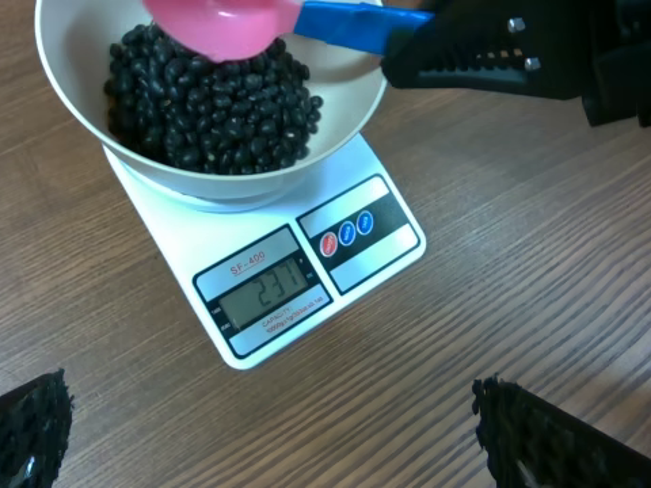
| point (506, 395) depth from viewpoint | 3.7 inches |
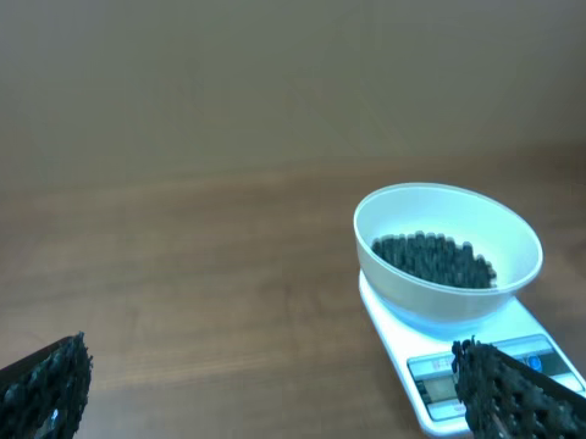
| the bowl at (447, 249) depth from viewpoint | 16.9 inches |
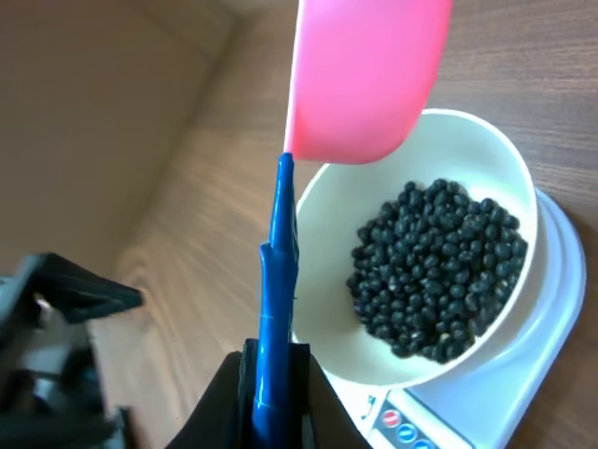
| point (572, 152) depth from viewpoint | 11.0 inches |
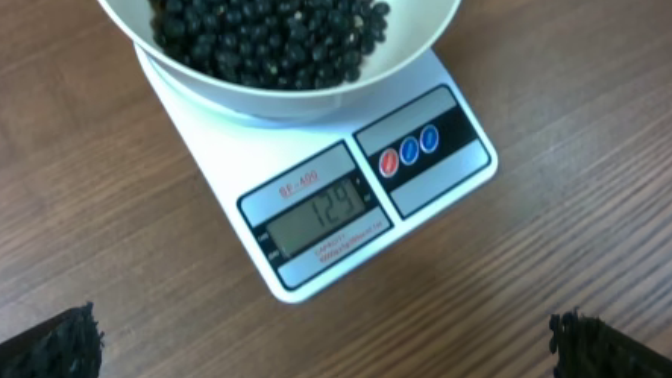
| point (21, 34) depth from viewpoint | 10.9 inches |
